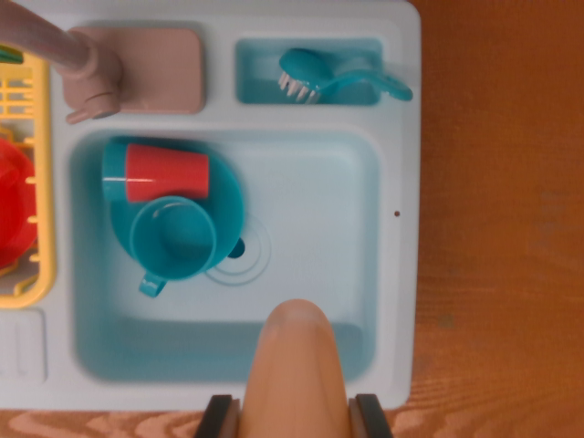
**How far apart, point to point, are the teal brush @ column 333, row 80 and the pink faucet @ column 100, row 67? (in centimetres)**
14 cm

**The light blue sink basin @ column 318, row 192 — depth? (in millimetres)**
419 mm

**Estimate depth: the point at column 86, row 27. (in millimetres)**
335 mm

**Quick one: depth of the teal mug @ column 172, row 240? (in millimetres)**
420 mm

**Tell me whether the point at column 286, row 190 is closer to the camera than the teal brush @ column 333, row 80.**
no

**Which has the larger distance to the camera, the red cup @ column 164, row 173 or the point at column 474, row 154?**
the point at column 474, row 154

